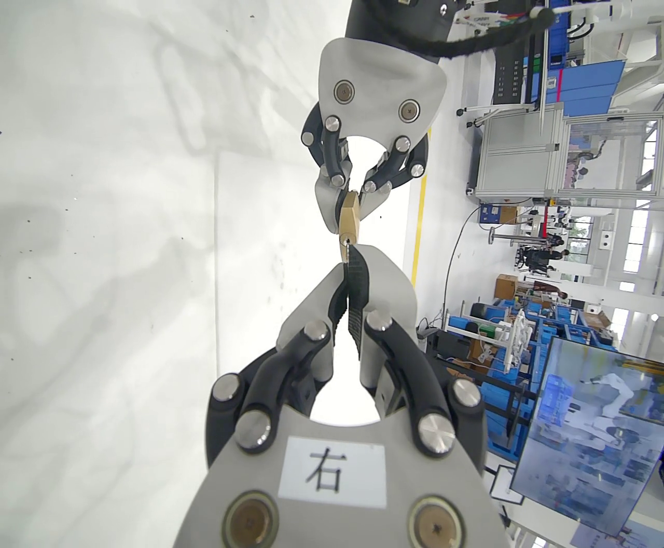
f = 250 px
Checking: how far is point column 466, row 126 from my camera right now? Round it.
108 inches
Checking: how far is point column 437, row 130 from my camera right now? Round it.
88 inches
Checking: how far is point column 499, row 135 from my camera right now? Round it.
112 inches
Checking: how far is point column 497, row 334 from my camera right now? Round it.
129 inches
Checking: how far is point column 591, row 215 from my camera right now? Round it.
201 inches
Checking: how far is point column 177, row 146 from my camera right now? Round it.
8 inches
